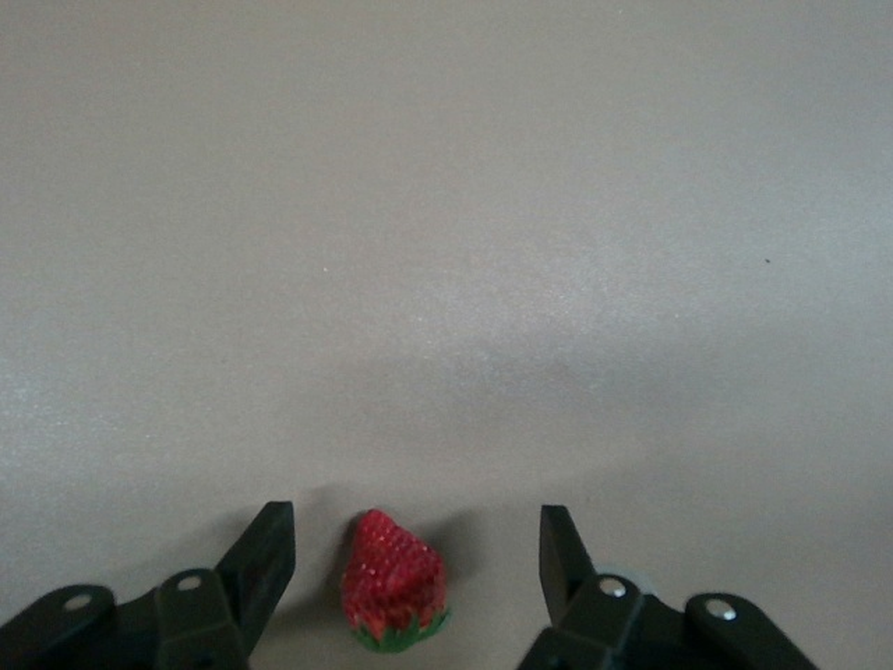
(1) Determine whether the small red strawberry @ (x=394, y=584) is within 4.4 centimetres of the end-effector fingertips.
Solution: yep
